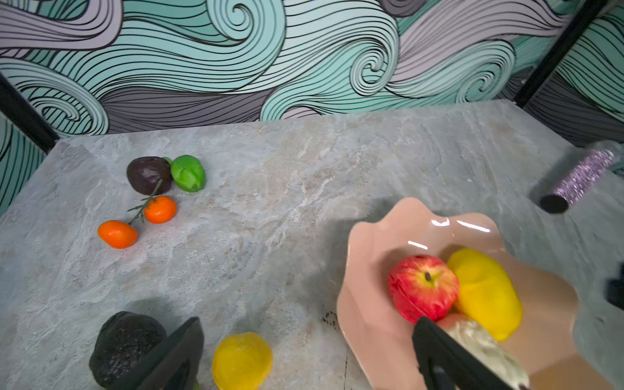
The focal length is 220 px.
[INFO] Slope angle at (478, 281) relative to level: 31°
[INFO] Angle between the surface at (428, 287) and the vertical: 78°
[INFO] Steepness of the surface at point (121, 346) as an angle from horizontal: 5°
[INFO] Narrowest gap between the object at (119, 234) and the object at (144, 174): 6.0 cm
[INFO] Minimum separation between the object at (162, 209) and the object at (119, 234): 2.1 cm
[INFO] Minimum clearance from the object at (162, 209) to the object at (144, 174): 1.6 cm
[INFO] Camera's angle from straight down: 41°
